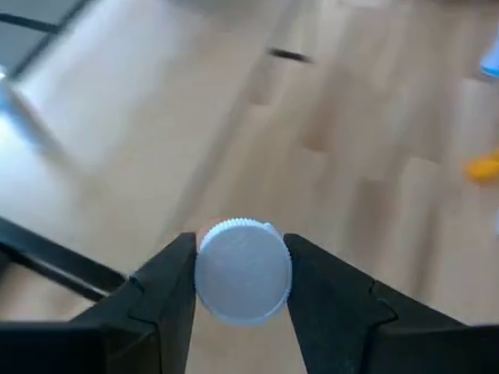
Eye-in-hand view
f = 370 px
- How far away from the fingertips is the white cap @ (244, 265) in centimetres?
- Distance is 1.7 centimetres.
